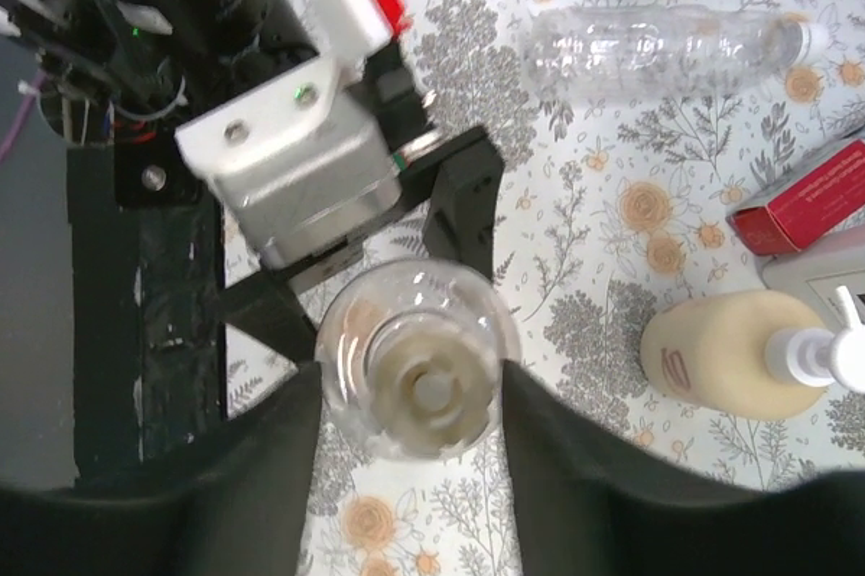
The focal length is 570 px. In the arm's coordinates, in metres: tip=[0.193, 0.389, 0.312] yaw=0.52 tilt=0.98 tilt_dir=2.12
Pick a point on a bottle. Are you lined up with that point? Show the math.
Bottle: pixel (754, 355)
Spot straight below the gripper: (411, 373)
Error right in the picture ~ 0.179 m
Error up in the picture ~ 0.007 m
Picture right, in the arm's axes = (cos(yaw), sin(yaw)) = (cos(0.52), sin(0.52)) = (0.868, 0.497)
Picture up, in the arm's axes = (-sin(yaw), cos(yaw)) = (-0.497, 0.868)
Move = error right * picture right + error up * picture up = 0.179 * (0.868, 0.497) + 0.007 * (-0.497, 0.868) = (0.152, 0.095) m
New position = tip + move = (0.193, 0.389) + (0.152, 0.095) = (0.345, 0.484) m
Distance to move = sqrt(0.152**2 + 0.095**2) = 0.179 m
Lined up (within 0.02 m)? 0.179 >= 0.02, so no
